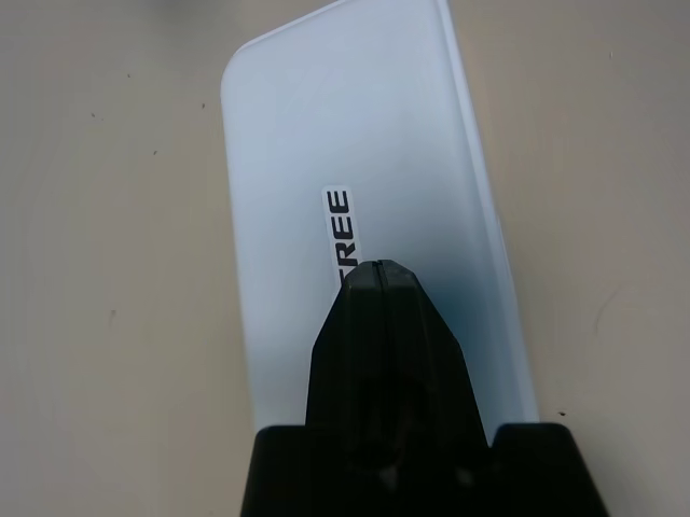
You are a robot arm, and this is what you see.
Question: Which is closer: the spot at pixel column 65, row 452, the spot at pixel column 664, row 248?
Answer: the spot at pixel column 664, row 248

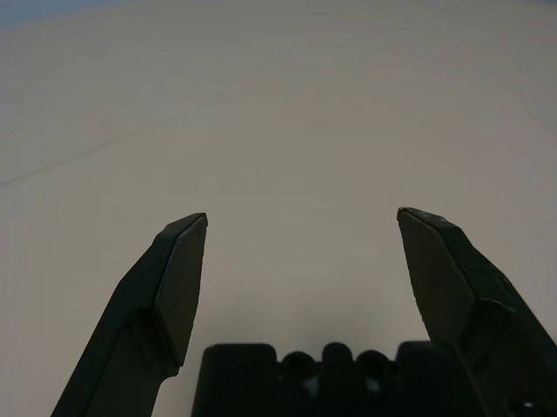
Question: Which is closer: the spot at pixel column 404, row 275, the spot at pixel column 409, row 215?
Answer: the spot at pixel column 409, row 215

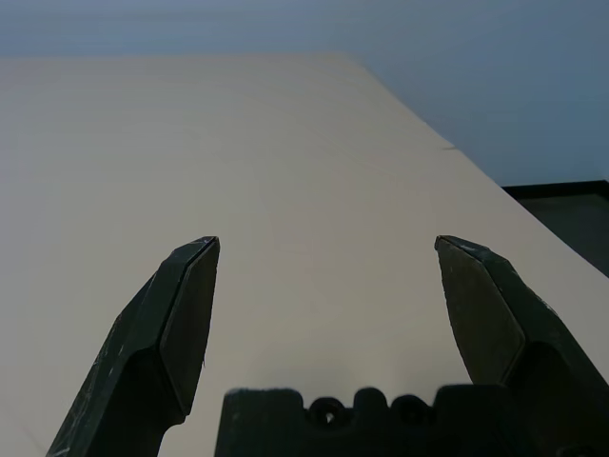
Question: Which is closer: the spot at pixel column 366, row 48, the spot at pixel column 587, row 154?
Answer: the spot at pixel column 366, row 48

